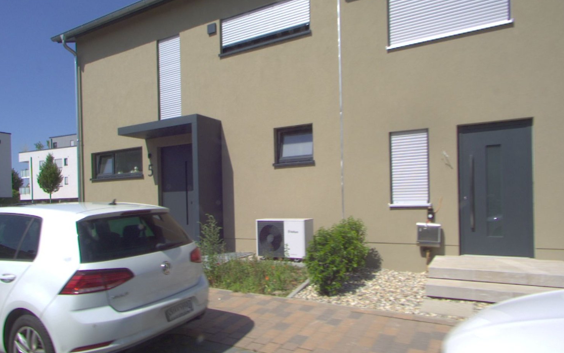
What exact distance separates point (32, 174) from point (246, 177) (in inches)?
2609

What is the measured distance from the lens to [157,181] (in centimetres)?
1003

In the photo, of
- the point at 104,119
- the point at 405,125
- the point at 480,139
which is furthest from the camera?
the point at 104,119

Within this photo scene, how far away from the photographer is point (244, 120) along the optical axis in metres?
8.80

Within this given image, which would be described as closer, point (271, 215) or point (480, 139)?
point (480, 139)

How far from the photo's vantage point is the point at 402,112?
23.7ft

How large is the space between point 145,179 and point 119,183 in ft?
3.33

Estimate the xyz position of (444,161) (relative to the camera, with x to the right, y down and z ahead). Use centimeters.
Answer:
(285, -24, 690)

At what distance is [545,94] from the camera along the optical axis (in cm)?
629

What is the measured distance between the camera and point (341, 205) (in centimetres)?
768

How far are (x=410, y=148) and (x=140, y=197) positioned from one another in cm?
713

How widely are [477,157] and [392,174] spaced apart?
55.7 inches

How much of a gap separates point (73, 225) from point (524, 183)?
6.63 meters

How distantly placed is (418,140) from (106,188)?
8.65 metres

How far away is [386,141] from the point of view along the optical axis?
7335 millimetres

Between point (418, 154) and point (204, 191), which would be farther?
point (204, 191)

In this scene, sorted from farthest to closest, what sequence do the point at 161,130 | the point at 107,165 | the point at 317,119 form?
the point at 107,165
the point at 161,130
the point at 317,119

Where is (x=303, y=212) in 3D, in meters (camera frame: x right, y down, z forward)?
(0.45, 0.75, 8.04)

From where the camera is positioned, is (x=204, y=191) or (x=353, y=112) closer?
(x=353, y=112)

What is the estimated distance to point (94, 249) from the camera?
9.54ft

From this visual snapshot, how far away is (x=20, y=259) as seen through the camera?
294 cm

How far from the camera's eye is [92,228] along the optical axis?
2.95 metres

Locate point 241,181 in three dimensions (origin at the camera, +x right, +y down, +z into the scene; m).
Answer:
(-0.96, 0.11, 8.78)
